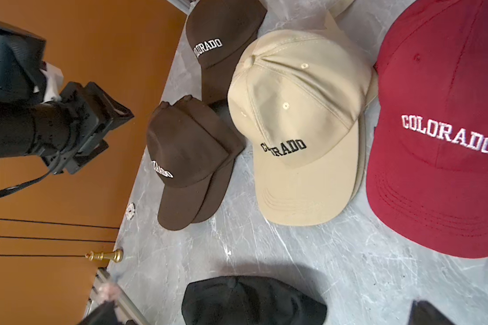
Input: A lid slides in horizontally and hides the brown cap at (194, 146) only after hiding the beige cap at (303, 89). From which side of the image does it enter: left or right?
Output: right
Input: If you extend the line from the brown cap at (194, 146) through the beige cap at (303, 89) beyond the beige cap at (303, 89), does it keep heading right or left horizontally?
Output: right
